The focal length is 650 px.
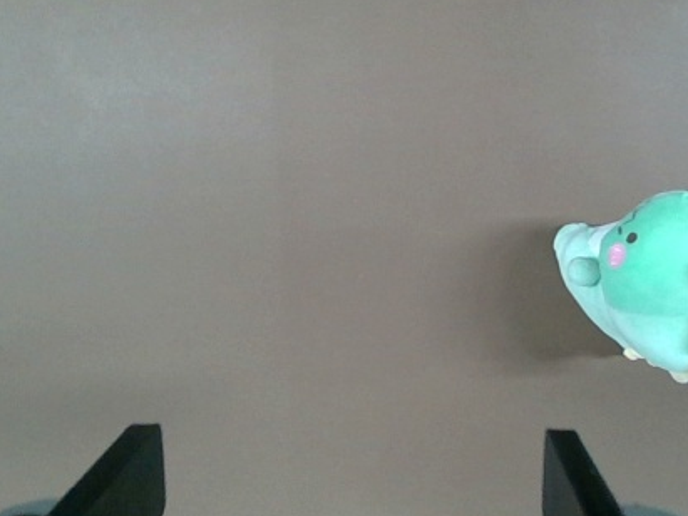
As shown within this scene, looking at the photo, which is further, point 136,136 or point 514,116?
point 136,136

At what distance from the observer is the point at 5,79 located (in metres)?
0.616

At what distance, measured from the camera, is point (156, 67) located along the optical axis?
23.56 inches

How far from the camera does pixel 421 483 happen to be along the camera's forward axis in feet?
2.067

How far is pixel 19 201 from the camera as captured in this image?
0.632 metres

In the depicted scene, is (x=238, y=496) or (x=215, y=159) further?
(x=238, y=496)

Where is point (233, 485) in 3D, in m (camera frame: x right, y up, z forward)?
(-0.104, -0.217, 0.650)

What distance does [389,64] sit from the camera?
574 millimetres

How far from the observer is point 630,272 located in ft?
1.393

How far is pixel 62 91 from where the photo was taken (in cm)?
61.1

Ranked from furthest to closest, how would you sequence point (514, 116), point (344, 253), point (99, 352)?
point (99, 352) > point (344, 253) > point (514, 116)

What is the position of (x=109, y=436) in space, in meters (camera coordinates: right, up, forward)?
(-0.223, -0.170, 0.656)

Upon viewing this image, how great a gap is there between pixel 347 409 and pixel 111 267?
10.22 inches

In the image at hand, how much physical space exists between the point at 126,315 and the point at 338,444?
0.235m

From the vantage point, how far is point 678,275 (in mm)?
403

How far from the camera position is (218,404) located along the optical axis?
0.640m

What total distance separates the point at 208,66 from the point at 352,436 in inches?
14.58

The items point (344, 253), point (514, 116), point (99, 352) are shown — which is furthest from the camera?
point (99, 352)

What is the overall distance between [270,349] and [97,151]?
0.244 meters

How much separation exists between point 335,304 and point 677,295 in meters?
0.306

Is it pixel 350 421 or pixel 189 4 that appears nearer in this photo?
pixel 189 4

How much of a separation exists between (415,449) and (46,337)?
368 mm

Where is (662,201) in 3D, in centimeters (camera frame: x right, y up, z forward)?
(21.8, 3.8, 42.5)
